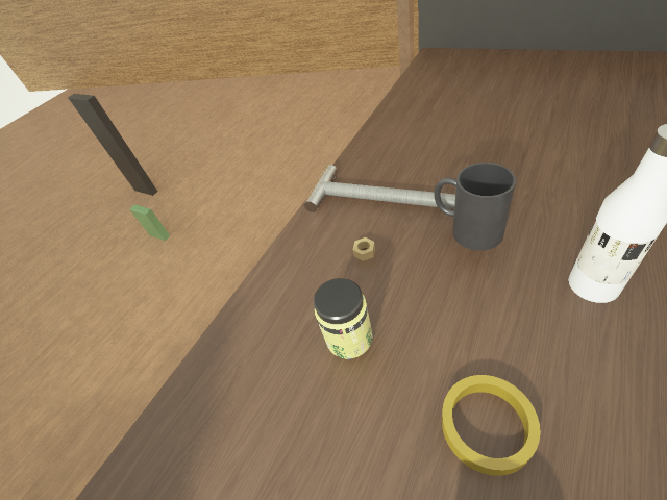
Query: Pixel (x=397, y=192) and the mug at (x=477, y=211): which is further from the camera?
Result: It would be pixel (x=397, y=192).
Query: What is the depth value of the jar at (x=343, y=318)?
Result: Depth: 429 millimetres.
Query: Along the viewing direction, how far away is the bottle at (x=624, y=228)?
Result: 403 millimetres.
